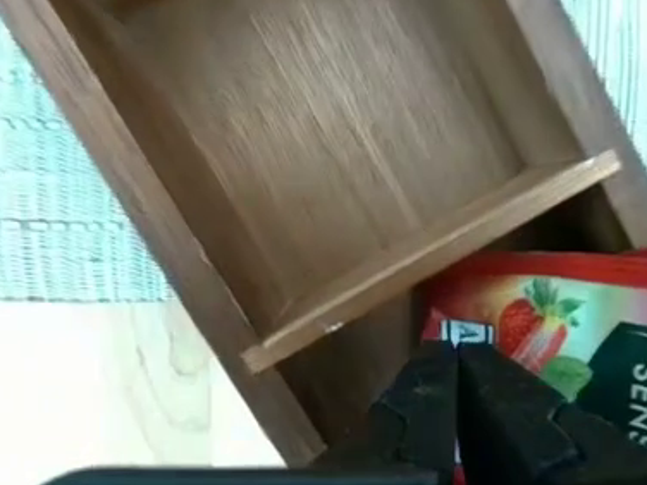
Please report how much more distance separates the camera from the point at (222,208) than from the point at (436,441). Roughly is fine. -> 8 cm.
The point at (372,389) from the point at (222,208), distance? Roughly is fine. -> 6 cm.
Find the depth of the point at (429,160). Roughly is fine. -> 14 cm.
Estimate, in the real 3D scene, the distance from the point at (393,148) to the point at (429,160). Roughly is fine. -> 1 cm.
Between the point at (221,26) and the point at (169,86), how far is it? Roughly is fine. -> 2 cm.
